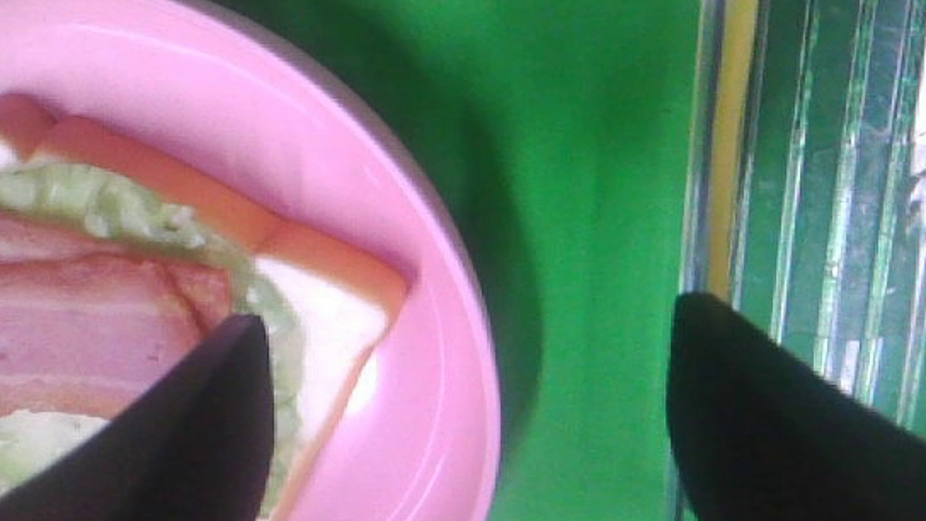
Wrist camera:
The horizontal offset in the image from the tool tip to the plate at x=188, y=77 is 0.07 m left.
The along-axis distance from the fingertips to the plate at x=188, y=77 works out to 0.11 m.
